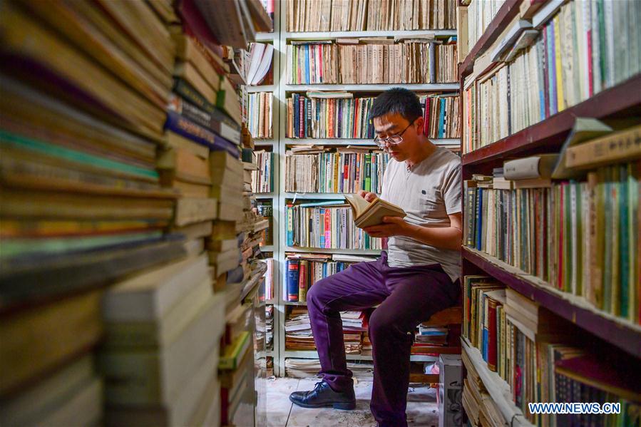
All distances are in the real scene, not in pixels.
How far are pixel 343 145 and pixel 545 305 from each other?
157cm

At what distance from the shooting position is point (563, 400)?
33.5 inches

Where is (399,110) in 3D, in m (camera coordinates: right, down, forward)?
(0.36, -0.47, 1.78)

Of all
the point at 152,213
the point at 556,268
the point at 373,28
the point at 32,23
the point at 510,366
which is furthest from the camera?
the point at 373,28

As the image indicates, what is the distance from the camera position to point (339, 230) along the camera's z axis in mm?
2211

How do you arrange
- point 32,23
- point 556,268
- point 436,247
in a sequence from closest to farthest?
point 32,23
point 556,268
point 436,247

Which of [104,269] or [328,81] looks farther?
[328,81]

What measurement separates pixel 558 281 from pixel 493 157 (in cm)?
52

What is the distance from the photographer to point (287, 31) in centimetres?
223

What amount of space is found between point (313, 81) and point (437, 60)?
0.70 metres

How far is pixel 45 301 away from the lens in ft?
1.09

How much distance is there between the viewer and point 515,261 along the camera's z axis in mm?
1089

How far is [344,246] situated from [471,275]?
0.81 metres

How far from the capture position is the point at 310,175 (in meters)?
2.24

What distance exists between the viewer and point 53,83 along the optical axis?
38cm

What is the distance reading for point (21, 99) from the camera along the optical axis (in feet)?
1.13

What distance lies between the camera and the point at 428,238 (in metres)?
1.65

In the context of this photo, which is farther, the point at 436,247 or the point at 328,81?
the point at 328,81

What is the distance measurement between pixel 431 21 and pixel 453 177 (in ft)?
3.44

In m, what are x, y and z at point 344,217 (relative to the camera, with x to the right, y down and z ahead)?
(0.13, 0.02, 2.21)

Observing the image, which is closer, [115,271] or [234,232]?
[115,271]

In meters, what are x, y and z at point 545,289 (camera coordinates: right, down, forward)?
(0.49, 0.17, 0.86)

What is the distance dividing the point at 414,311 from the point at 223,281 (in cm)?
93
